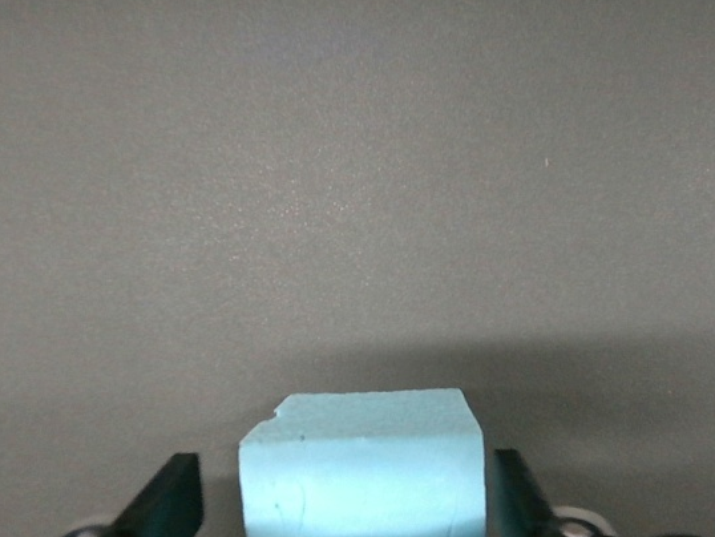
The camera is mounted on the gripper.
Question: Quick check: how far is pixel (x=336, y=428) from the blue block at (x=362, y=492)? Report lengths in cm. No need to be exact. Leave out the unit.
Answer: 2

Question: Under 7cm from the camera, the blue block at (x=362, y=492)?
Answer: Nope

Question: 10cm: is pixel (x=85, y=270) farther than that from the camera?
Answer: Yep

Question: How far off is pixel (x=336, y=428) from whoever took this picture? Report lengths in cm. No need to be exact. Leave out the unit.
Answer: 13

